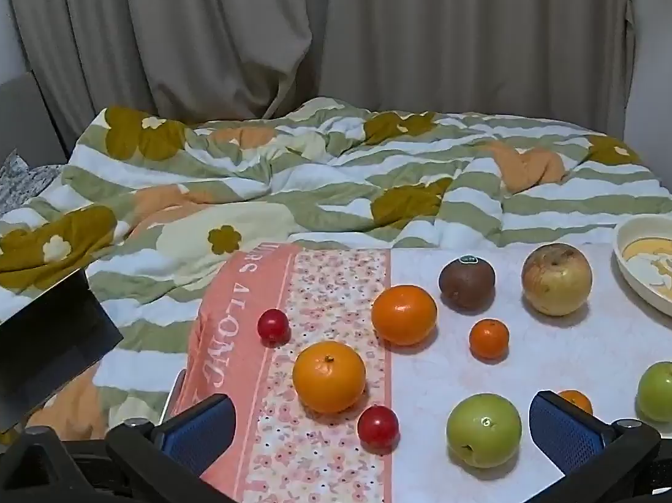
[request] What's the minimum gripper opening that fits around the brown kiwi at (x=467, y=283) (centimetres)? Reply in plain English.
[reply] For the brown kiwi at (x=467, y=283), the width is 5.6 centimetres.
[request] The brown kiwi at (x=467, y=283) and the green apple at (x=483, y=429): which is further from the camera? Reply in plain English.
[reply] Ranking the brown kiwi at (x=467, y=283) and the green apple at (x=483, y=429) by depth, the farther comes out as the brown kiwi.
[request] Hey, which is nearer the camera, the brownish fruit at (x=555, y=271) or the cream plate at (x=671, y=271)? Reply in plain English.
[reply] Comparing how far the brownish fruit at (x=555, y=271) and the cream plate at (x=671, y=271) are from the camera, the nearer is the brownish fruit.
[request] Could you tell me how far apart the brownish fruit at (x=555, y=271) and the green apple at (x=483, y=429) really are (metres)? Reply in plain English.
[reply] Straight-line distance, the brownish fruit at (x=555, y=271) to the green apple at (x=483, y=429): 0.184 metres.
